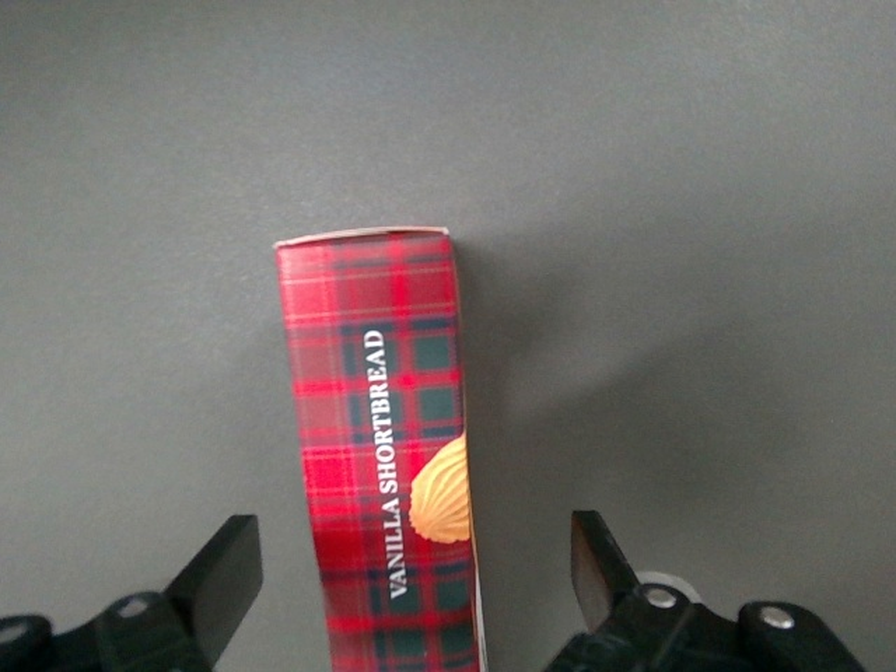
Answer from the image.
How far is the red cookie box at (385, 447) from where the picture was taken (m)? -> 0.129 metres
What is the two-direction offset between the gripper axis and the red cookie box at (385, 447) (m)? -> left by 0.004 metres and up by 0.033 metres
